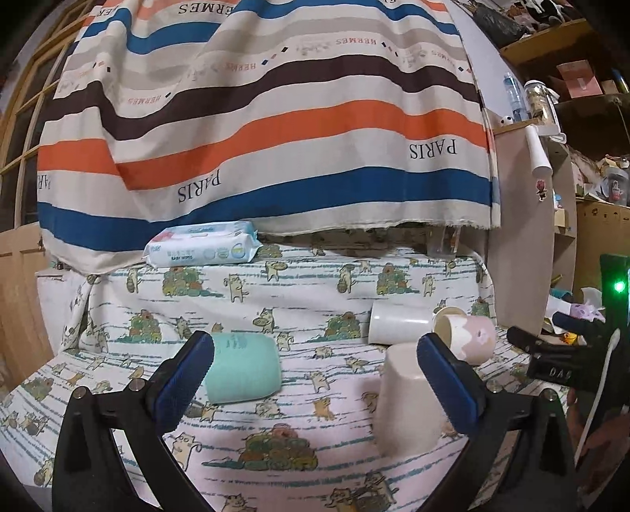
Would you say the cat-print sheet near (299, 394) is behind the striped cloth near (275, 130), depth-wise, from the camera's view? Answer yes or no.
no
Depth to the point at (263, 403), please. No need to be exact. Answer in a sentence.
It's 26 centimeters away.
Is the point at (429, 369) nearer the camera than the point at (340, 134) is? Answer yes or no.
yes
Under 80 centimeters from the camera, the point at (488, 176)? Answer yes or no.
yes
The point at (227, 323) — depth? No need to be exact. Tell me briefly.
41 centimeters or so.
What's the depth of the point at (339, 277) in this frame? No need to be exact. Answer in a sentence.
I'd say 44 centimeters.
